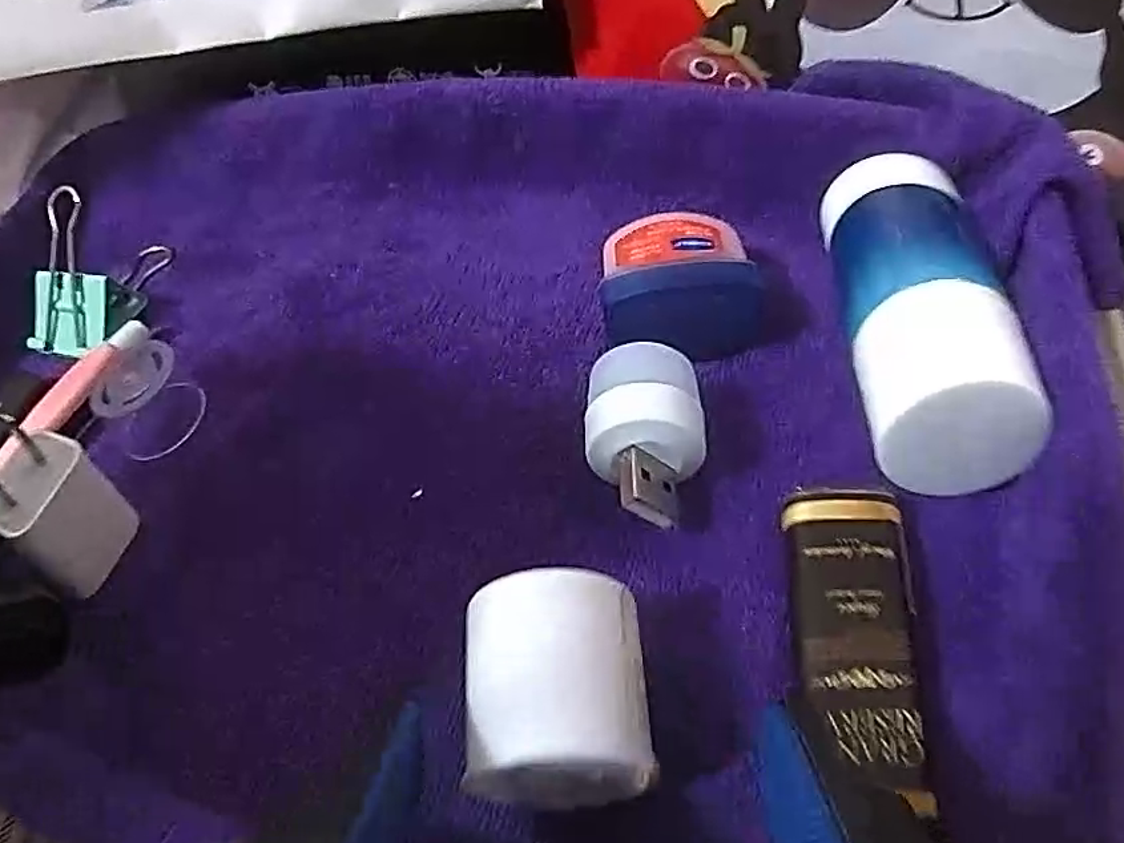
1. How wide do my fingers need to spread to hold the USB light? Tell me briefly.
Measured across, the USB light comes to 23 millimetres.
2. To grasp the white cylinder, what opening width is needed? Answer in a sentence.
Side to side, the width of the white cylinder is about 28 millimetres.
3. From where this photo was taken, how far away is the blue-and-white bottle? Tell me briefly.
The blue-and-white bottle sits 140 millimetres from the camera.
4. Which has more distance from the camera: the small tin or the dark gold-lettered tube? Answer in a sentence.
Comparing how far the dark gold-lettered tube and the small tin are from the camera, the farther is the small tin.
